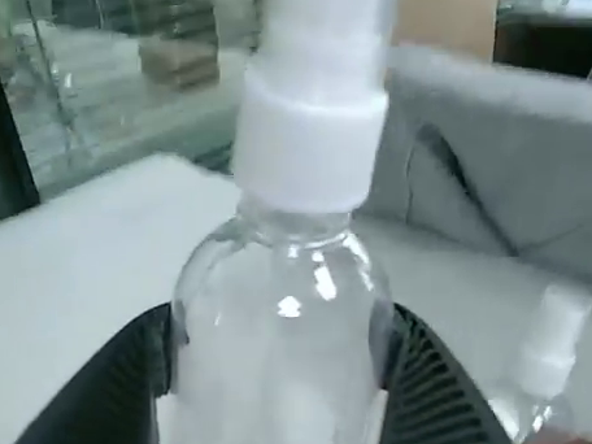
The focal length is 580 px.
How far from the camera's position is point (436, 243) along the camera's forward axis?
0.542m

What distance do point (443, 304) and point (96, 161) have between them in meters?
0.495

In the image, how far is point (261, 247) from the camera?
0.345ft

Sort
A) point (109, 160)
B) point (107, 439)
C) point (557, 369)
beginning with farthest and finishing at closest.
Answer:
point (109, 160)
point (557, 369)
point (107, 439)

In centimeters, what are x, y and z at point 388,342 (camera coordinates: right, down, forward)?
(1.9, 2.5, 12.1)

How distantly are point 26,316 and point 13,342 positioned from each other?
0.035 m

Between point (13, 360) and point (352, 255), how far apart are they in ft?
1.419

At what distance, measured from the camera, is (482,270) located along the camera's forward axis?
502 mm

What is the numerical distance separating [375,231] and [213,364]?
47.2 centimetres

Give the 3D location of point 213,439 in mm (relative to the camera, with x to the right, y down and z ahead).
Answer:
(-17, 45, 120)

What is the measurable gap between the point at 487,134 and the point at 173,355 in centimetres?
34.3

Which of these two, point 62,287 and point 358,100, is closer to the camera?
point 358,100

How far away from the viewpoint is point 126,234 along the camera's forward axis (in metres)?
0.621

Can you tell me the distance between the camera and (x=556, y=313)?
237 mm

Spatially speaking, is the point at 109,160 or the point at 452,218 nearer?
the point at 452,218

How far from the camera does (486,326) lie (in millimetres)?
442

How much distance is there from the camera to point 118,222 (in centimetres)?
64.7

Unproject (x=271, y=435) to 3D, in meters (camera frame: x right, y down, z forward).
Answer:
(-0.005, 0.043, 0.116)

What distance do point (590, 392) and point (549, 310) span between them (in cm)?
18.0

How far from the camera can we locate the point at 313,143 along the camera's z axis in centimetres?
9.1

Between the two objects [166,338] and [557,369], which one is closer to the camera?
[166,338]

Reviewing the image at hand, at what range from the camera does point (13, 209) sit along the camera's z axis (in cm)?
66.0

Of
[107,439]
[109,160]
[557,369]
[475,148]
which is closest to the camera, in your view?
[107,439]
